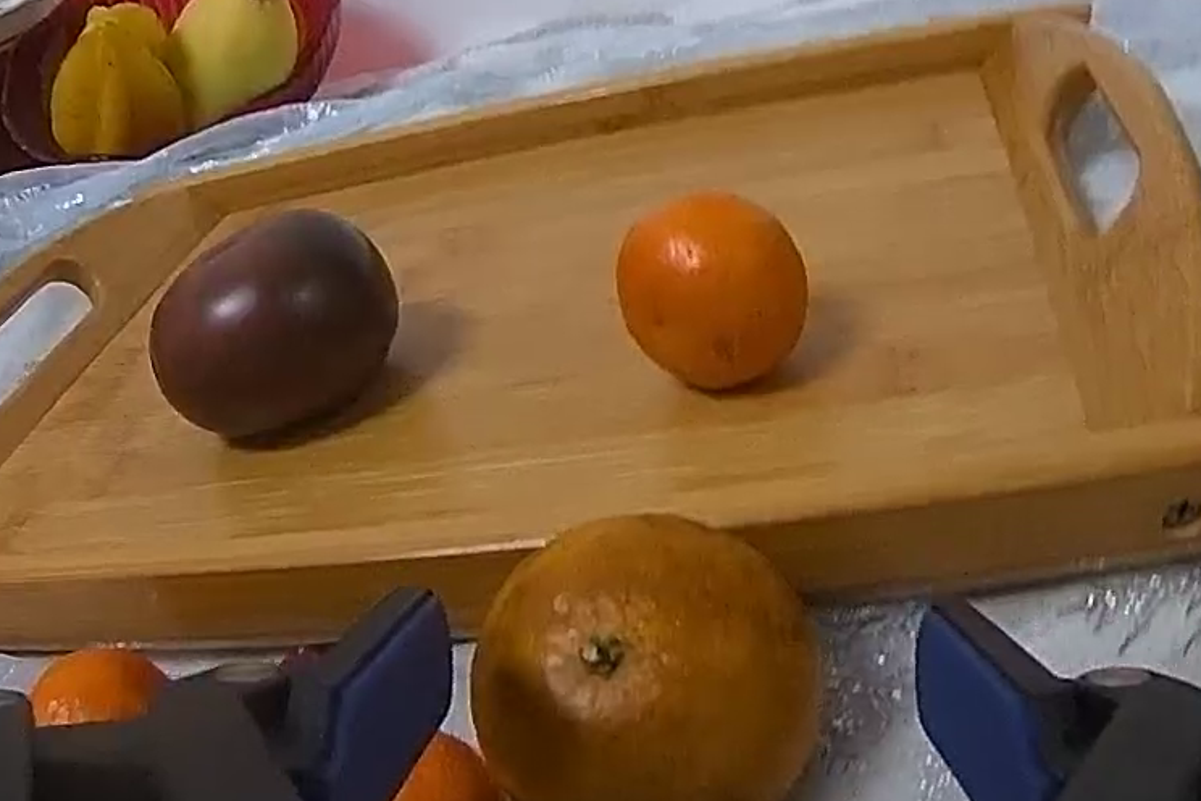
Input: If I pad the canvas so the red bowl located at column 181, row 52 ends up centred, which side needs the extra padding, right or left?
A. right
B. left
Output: B.
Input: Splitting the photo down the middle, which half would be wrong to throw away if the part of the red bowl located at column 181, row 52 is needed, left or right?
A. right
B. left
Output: B.
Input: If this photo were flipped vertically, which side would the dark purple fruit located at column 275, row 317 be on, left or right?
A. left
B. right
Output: A.
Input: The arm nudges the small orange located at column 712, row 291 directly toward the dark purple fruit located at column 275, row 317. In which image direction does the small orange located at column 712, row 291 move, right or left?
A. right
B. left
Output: B.
